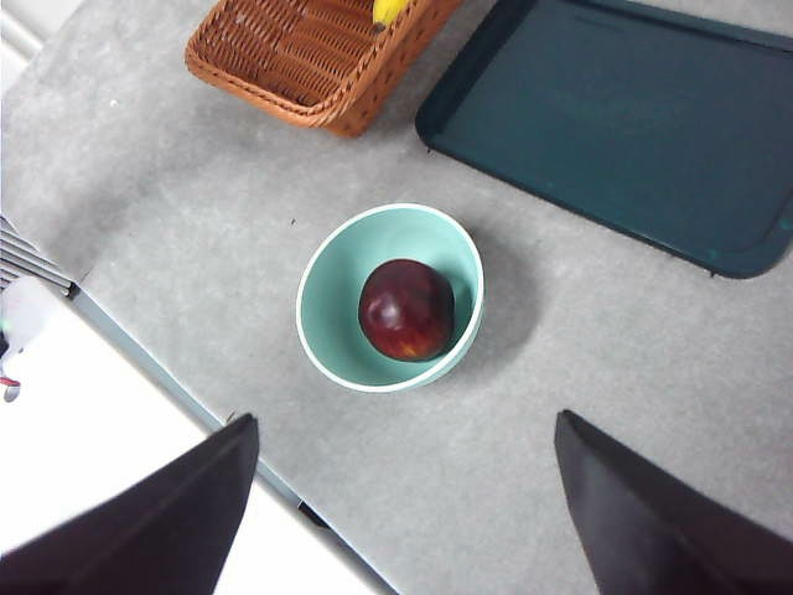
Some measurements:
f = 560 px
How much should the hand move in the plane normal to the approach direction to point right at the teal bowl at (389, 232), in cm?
1.1 cm left; 2.2 cm down
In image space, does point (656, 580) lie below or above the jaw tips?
Below
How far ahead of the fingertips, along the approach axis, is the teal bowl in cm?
25.6 cm
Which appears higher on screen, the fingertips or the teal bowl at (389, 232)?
The teal bowl at (389, 232)
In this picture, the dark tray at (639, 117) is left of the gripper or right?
Right
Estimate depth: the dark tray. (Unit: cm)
37.6 cm
